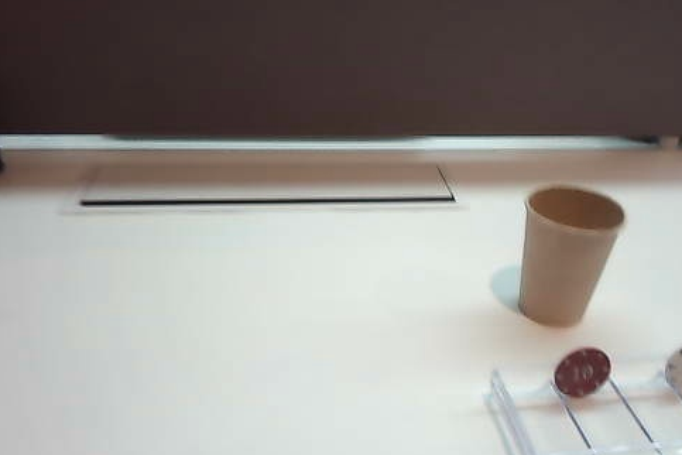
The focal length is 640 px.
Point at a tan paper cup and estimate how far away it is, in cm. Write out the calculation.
Location: (554, 272)
Edges: (567, 325), (576, 188)
Span in pixels = sqrt((576 - 567)^2 + (325 - 188)^2) = 137 px
Real span ≈ 10.7 cm
Distance = focal length * real span / span in pixels = 640 * 10.7 / 137 = 50.0 cm
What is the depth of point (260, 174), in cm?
69.8
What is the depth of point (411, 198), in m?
0.670
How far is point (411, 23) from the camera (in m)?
0.682
